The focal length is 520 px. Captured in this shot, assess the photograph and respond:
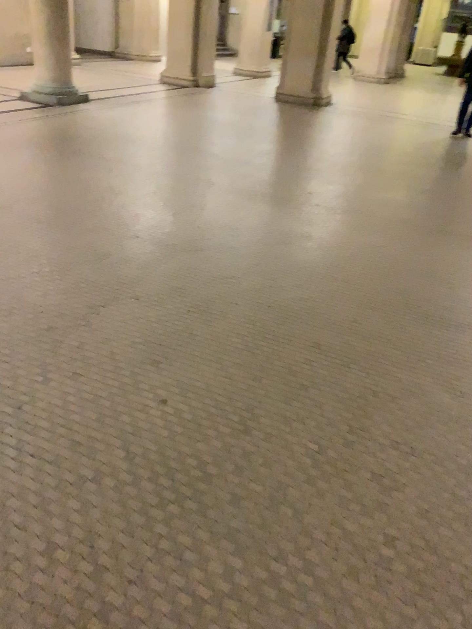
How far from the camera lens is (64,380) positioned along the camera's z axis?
6.85ft

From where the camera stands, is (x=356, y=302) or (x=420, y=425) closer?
(x=420, y=425)

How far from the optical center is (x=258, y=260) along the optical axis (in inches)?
130

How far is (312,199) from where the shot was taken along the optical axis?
15.0 ft

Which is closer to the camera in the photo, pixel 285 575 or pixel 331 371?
pixel 285 575

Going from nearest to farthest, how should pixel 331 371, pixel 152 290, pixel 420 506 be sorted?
pixel 420 506 → pixel 331 371 → pixel 152 290

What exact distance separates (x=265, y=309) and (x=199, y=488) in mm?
1249

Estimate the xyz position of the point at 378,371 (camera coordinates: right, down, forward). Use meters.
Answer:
(0.65, 0.29, 2.35)

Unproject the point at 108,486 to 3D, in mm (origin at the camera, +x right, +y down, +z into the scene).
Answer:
(-401, 565, 1649)

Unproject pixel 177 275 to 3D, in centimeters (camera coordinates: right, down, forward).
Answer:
(-34, -19, 301)

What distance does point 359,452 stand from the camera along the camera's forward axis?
6.20ft

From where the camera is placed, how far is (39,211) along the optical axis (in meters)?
3.73

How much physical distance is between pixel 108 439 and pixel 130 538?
16.1 inches

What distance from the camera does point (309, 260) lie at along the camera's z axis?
3.40 m

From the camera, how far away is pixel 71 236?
338 cm

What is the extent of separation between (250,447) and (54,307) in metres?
1.30

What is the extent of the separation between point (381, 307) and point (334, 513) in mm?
1497

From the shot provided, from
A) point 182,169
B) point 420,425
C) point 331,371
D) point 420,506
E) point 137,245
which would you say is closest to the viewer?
point 420,506

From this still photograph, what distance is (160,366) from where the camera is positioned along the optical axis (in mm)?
2232

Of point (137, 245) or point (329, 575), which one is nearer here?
point (329, 575)

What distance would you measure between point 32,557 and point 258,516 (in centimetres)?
65

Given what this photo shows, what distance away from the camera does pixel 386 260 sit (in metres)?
3.52

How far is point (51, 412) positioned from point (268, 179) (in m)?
3.61
